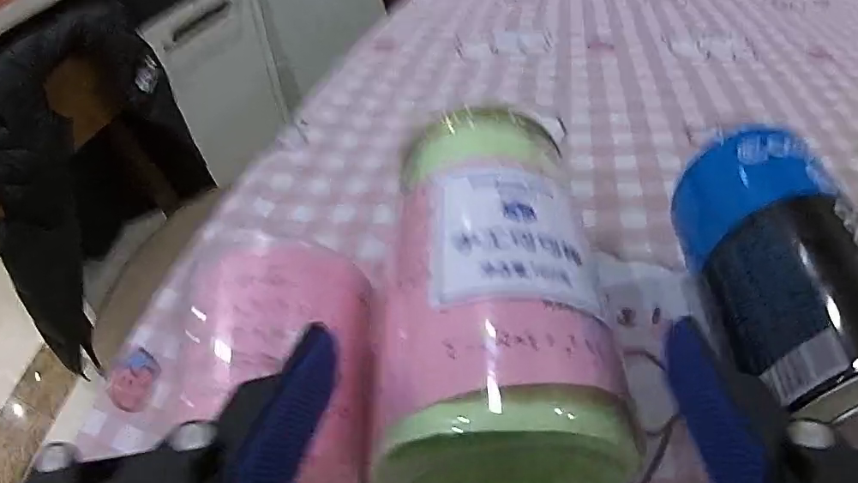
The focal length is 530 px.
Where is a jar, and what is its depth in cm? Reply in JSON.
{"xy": [501, 392], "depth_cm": 9.9}
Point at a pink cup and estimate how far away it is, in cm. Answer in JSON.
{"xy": [254, 303], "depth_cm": 13.3}
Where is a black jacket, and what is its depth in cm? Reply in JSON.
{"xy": [63, 202], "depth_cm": 58.9}
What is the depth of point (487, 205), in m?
0.148
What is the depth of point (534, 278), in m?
0.126
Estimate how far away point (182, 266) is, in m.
0.231
